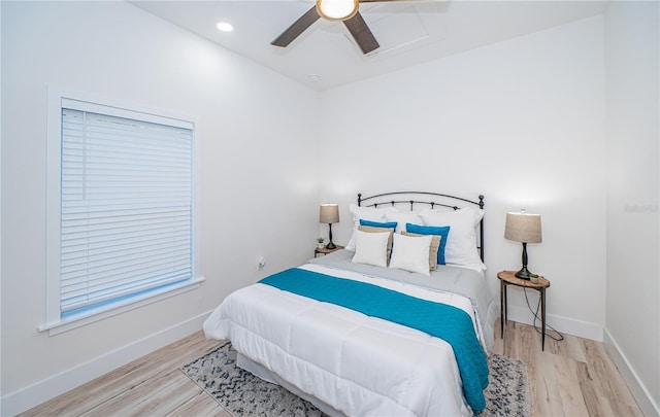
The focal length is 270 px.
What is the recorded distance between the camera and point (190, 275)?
272cm

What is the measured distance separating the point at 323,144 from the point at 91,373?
11.6 feet

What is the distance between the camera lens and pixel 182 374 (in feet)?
6.98

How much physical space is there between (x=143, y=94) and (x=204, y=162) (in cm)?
74

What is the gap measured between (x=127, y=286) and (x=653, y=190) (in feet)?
12.5

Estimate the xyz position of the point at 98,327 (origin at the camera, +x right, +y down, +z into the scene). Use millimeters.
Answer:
(-1803, 931, 2117)

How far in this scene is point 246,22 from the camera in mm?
2477

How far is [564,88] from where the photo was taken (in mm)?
2545

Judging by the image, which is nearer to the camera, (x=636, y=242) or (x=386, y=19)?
(x=636, y=242)

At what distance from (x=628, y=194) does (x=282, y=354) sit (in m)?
2.70

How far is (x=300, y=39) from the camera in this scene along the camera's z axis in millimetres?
2762

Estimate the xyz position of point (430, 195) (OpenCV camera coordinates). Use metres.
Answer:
(1.22, -0.16, 3.30)

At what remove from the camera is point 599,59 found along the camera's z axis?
2.40 m

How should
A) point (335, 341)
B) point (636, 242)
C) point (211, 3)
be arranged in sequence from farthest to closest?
point (211, 3) → point (636, 242) → point (335, 341)

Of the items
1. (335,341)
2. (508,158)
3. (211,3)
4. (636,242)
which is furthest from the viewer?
(508,158)

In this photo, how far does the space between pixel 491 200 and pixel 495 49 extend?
1576 mm

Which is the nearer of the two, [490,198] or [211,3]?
[211,3]

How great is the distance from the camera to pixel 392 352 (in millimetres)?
1344

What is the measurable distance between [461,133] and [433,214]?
3.29 feet

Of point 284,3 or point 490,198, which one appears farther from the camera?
point 490,198

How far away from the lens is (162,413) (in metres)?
1.76

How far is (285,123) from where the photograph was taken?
12.0ft

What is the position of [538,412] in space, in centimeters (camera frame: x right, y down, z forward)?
(132, 129, 172)
